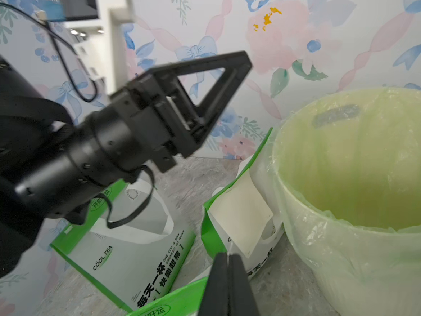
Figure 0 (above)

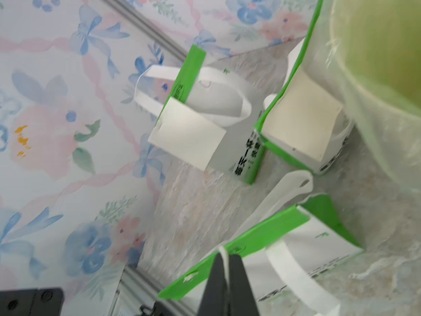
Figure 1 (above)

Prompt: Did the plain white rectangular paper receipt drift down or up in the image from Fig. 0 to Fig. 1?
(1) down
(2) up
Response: 2

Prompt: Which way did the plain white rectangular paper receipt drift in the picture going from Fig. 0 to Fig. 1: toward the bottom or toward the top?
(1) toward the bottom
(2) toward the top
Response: 2

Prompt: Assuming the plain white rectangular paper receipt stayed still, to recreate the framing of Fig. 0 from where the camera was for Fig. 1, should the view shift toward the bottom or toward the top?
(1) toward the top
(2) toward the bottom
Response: 1

